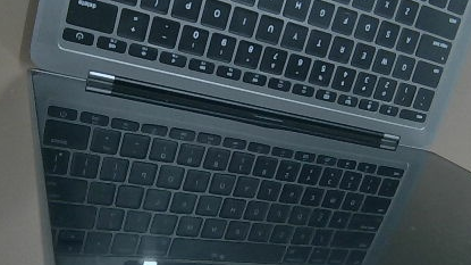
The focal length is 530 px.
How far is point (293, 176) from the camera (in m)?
0.248
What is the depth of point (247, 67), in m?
0.338
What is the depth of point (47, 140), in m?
0.203
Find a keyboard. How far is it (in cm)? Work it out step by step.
Pixel: (135, 189)
Edges: (45, 177), (375, 235)
Size in pixels = √((375 - 45)² + (235 - 177)²) = 335 px
Actual size ≈ 12.4 cm
Distance from the camera = focal length × actual size / size in pixels = 530 × 12.4 / 335 = 19.6 cm
